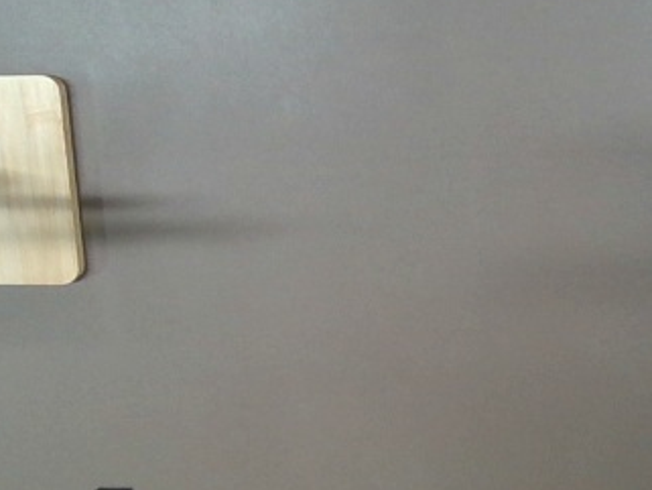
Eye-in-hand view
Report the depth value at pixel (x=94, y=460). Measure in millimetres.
682mm
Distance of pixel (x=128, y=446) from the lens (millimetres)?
676mm
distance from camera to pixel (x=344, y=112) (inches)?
23.3in
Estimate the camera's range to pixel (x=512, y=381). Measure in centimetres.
62.2cm
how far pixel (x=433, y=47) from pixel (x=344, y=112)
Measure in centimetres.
8.2cm
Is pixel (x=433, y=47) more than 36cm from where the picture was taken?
yes
